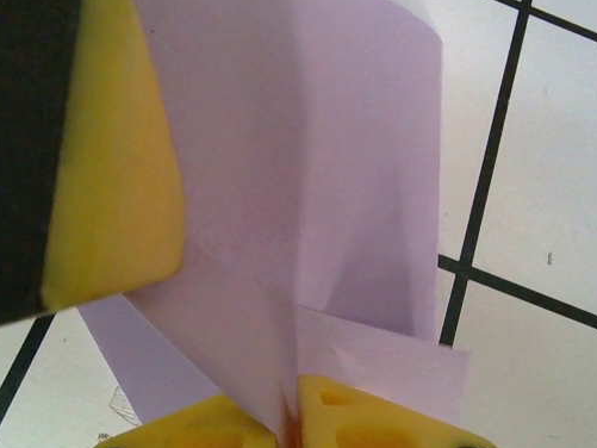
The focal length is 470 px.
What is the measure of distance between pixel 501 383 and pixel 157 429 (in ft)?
0.319

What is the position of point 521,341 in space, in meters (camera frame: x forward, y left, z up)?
(0.133, -0.062, -0.033)

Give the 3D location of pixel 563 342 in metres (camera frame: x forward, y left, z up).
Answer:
(0.135, -0.075, -0.034)

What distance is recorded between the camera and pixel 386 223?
0.437 feet

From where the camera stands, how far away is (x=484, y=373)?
0.129 m

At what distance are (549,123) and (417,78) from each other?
0.151 feet

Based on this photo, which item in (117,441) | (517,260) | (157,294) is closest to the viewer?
(117,441)

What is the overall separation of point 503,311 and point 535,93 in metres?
0.075

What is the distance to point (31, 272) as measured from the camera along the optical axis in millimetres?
34

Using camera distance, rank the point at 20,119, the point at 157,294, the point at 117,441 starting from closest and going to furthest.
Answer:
the point at 20,119 < the point at 117,441 < the point at 157,294

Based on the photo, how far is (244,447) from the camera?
64 millimetres

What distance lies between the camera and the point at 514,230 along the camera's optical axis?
0.468 ft

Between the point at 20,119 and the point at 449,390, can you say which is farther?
the point at 449,390

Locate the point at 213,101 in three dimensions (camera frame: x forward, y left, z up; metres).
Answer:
(0.134, 0.024, 0.035)

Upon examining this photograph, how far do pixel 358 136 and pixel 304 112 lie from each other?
0.017 meters

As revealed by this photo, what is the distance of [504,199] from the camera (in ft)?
0.476

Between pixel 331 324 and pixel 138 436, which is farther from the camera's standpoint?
pixel 331 324

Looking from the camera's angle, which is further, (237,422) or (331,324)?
(331,324)

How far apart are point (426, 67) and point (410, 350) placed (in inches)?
3.53

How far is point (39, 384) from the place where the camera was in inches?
4.28

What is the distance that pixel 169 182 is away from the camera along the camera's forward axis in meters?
0.066

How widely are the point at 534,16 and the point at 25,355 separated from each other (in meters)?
0.191

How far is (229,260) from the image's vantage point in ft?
0.403
